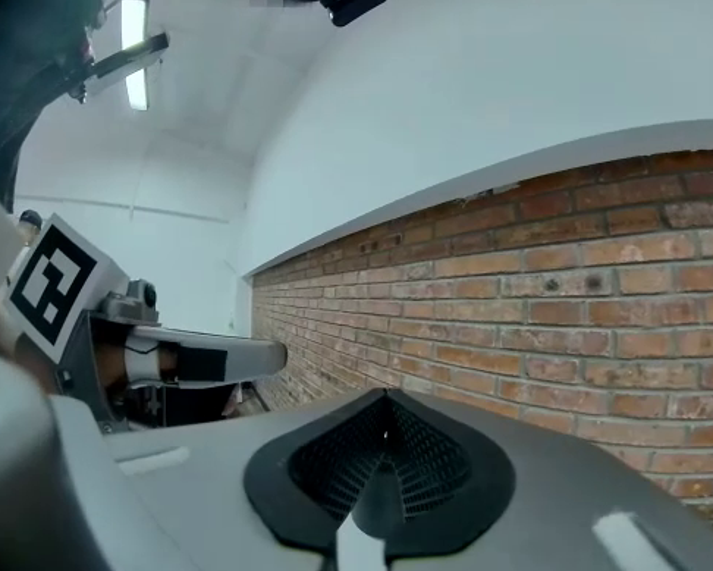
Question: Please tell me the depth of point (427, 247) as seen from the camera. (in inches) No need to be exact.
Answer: approx. 23 in

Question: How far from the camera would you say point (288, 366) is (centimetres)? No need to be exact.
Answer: approx. 144 cm

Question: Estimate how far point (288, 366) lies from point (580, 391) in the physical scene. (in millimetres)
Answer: approx. 1511 mm

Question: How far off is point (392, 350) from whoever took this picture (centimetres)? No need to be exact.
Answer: approx. 67 cm

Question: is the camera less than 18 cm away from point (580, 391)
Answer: no

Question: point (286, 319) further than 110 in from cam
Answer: no

